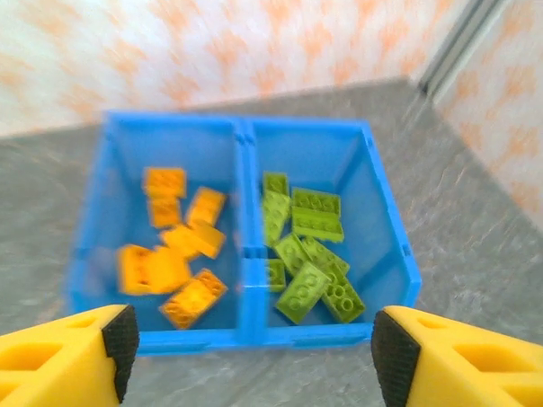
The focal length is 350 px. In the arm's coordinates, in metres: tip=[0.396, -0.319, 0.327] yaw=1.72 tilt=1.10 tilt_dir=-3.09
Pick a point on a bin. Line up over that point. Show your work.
Bin: pixel (390, 222)
Where the gripper would land: below the image
Gap right in the image ≈ 0.167 m
Gap up in the image ≈ 0.156 m
Image right, in the arm's axes = (cos(yaw), sin(yaw)) = (cos(1.72), sin(1.72)) = (-0.149, 0.989)
Image up, in the arm's axes = (-sin(yaw), cos(yaw)) = (-0.989, -0.149)
Move = gap right × image right + gap up × image up = 0.167 × (-0.149, 0.989) + 0.156 × (-0.989, -0.149) = (-0.179, 0.142) m
Target = tip + move = (0.396, -0.319) + (-0.179, 0.142) = (0.217, -0.177) m
Length of the move = √((-0.179)² + 0.142²) = 0.228 m
Lined up before moving (within 0.02 m)? 0.228 ≥ 0.02, so no
